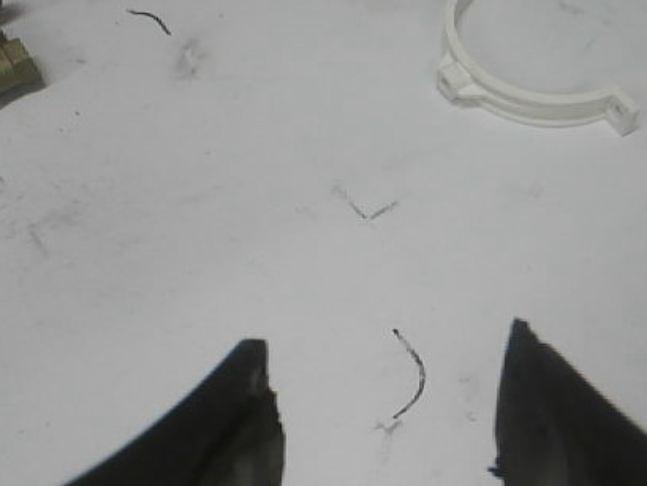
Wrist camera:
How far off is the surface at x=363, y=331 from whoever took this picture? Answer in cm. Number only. 36.4
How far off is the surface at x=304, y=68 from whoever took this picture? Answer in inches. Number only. 17.6
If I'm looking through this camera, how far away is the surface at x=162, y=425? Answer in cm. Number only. 9.5
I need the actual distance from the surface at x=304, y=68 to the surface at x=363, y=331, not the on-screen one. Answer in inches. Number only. 6.6
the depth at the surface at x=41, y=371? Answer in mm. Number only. 368
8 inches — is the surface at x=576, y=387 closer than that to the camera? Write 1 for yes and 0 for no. 1
